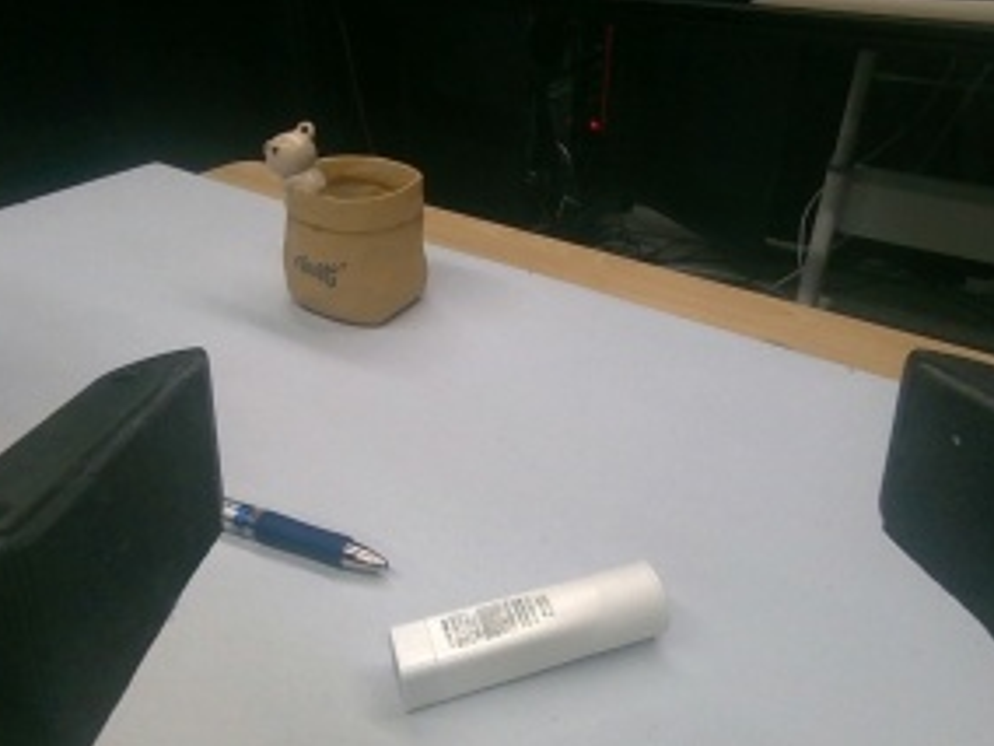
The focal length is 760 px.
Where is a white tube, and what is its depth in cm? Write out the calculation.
Position in the image: (467, 649)
Edges: (398, 669), (664, 593)
Size in the image = sqrt((664 - 398)^2 + (669 - 593)^2) = 277 px
True size ≈ 8.8 cm
Depth = focal length * true size / size in the image = 760 * 8.8 / 277 = 24.1 cm
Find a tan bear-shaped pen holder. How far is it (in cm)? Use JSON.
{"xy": [334, 257], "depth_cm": 41.8}
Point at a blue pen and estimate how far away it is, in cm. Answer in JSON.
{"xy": [257, 523], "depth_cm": 29.1}
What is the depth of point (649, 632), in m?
0.25
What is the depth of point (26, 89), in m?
1.12
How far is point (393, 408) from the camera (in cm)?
37.1
